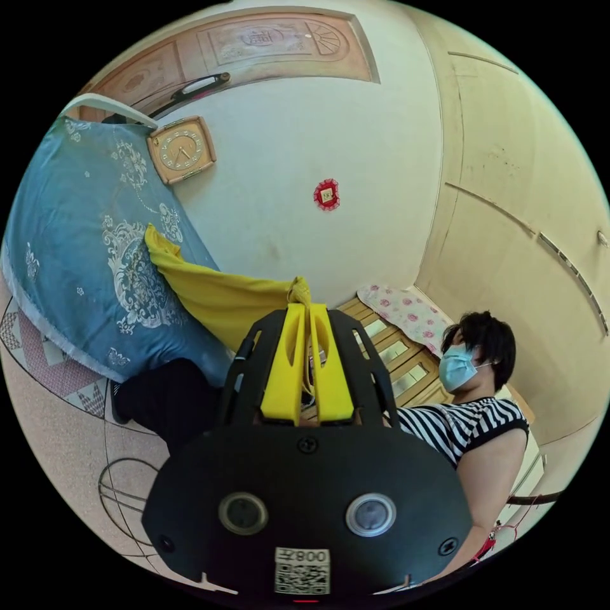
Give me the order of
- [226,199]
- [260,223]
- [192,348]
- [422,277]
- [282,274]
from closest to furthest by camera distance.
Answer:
[192,348] < [226,199] < [260,223] < [282,274] < [422,277]

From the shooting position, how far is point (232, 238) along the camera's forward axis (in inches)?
60.30

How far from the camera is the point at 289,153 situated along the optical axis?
118.1cm

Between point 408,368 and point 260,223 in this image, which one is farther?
point 408,368

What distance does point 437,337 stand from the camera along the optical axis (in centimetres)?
215.7

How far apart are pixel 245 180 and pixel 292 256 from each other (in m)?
0.963

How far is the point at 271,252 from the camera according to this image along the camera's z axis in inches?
71.86

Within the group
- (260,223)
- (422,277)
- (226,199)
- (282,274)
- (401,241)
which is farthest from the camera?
(422,277)

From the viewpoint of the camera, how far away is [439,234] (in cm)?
253.1

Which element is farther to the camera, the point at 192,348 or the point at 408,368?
the point at 408,368

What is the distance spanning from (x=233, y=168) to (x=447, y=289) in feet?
12.694

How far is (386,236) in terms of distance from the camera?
2.330 m

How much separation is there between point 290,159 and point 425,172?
200.9 cm

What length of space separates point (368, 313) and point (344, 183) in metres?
1.901

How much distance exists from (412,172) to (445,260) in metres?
1.762

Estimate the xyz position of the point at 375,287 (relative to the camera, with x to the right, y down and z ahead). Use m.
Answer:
(1.179, -0.408, 2.961)

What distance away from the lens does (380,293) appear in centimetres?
286.0

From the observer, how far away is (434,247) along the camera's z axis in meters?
2.764

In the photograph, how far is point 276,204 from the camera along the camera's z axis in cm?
148.6

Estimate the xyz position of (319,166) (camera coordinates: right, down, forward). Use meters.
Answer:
(0.117, -1.362, 1.362)

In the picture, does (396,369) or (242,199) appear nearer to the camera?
(242,199)

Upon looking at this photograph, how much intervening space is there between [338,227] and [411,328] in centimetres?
177.0

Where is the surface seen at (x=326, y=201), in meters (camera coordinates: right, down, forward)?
(0.202, -1.137, 1.653)
